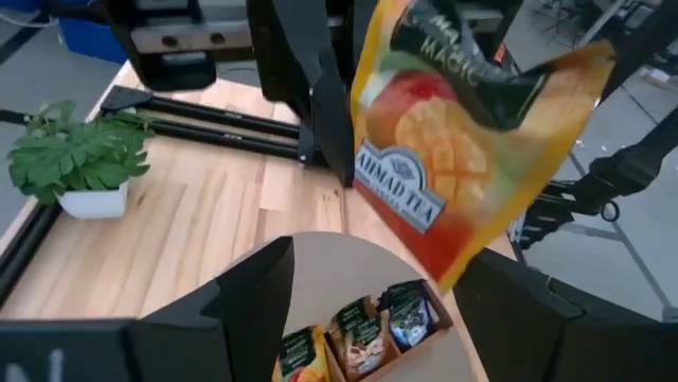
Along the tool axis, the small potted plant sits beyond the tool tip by 0.25 meters.
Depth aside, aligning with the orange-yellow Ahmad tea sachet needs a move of 0.02 meters right and 0.04 meters up.
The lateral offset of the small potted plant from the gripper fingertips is 0.29 meters left.
